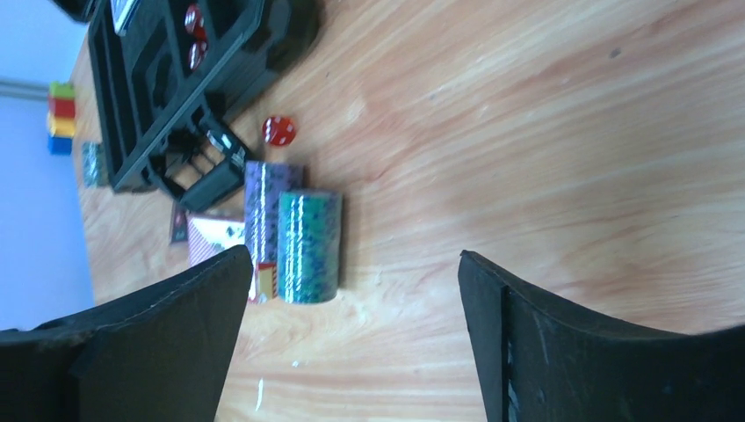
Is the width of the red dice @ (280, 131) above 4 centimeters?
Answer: Nope
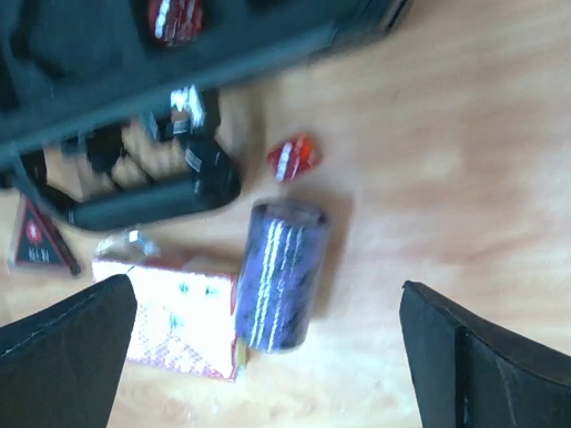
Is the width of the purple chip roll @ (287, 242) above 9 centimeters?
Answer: Nope
